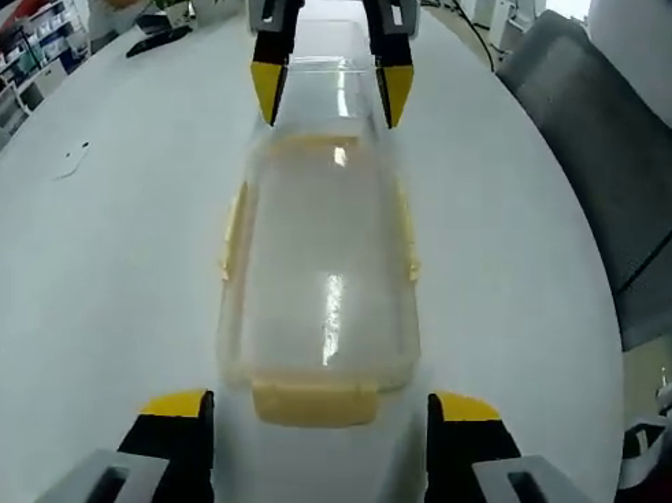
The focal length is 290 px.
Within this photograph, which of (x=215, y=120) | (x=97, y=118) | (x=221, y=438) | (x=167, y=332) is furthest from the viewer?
(x=97, y=118)

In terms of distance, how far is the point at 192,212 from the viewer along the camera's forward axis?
0.645 feet

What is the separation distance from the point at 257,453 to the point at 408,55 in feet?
0.83

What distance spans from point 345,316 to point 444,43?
1.755ft

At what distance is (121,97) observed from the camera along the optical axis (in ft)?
1.05

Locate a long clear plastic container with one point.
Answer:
(320,264)

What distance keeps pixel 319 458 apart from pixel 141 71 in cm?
62.0

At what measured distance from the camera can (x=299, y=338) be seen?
0.15m

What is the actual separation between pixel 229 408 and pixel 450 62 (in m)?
0.50

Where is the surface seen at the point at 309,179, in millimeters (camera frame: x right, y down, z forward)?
(-19, -54, 211)

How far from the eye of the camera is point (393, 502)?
0.11 metres

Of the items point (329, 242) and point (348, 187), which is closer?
point (329, 242)

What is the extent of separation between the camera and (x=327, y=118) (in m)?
0.25

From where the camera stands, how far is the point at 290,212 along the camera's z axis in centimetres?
19.6

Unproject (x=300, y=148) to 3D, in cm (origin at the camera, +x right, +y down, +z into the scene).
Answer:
(-2.9, -8.6, 22.9)

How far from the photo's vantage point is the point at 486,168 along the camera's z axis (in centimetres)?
22.8

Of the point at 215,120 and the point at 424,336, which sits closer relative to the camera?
the point at 424,336

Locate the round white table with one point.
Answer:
(67, 279)

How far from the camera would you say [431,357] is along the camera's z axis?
0.15m
